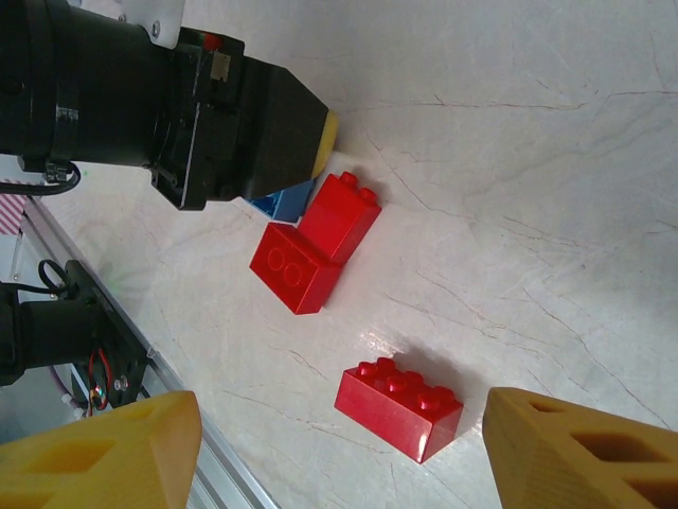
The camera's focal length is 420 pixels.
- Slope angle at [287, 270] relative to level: 1 deg
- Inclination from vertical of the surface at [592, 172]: 90 deg
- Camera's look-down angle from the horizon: 52 deg
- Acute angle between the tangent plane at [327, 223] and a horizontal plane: 1 deg
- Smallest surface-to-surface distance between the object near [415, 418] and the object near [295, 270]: 45mm
